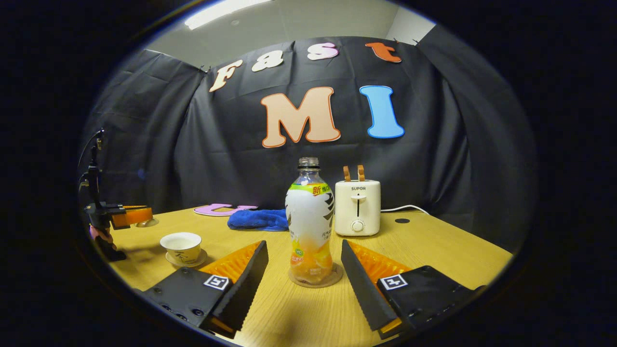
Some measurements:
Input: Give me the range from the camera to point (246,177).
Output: Around 817 mm
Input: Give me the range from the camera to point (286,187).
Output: Around 749 mm
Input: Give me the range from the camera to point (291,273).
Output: Around 214 mm
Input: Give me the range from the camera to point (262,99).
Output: Around 787 mm
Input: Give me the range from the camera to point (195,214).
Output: Around 635 mm
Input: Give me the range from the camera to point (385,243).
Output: Around 314 mm
